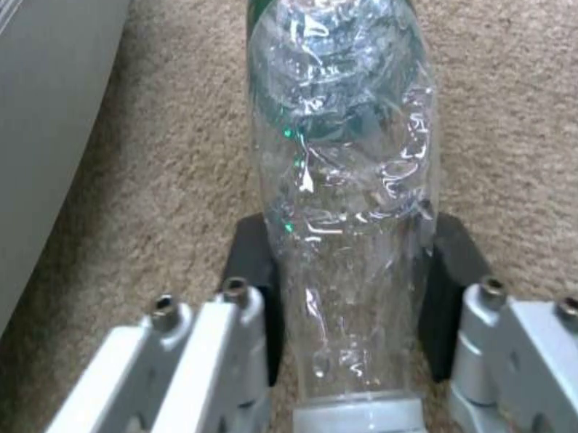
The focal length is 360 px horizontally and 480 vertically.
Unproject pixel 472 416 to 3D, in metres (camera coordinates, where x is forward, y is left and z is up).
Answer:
(0.080, -0.043, -0.035)

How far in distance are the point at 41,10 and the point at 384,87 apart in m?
0.127

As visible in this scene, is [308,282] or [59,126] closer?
[308,282]

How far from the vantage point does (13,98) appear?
12.3 centimetres

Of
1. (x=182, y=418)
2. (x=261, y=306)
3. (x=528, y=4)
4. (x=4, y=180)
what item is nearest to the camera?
(x=182, y=418)

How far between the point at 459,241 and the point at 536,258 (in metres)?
0.036

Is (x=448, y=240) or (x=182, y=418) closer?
(x=182, y=418)

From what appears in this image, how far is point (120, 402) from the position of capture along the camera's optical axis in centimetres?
6.5

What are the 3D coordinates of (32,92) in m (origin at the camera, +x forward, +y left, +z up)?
(0.130, 0.090, 0.033)

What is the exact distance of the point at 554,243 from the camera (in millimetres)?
106

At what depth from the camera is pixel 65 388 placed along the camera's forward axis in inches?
5.36

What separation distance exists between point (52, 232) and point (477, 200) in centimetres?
19.1

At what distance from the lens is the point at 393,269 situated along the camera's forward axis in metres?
0.090

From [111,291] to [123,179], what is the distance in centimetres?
4.8

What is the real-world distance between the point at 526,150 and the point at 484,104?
0.022 m

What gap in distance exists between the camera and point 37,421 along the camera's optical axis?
0.134 m

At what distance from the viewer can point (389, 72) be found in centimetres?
9.4

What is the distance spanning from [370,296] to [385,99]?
0.128 ft

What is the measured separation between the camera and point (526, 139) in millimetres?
123

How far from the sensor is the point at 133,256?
15.5 cm

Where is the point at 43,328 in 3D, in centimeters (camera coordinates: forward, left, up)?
(15.4, 10.2, -3.5)

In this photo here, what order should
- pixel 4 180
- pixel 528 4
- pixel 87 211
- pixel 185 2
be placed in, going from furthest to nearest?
1. pixel 185 2
2. pixel 87 211
3. pixel 528 4
4. pixel 4 180

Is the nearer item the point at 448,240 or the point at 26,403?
the point at 448,240
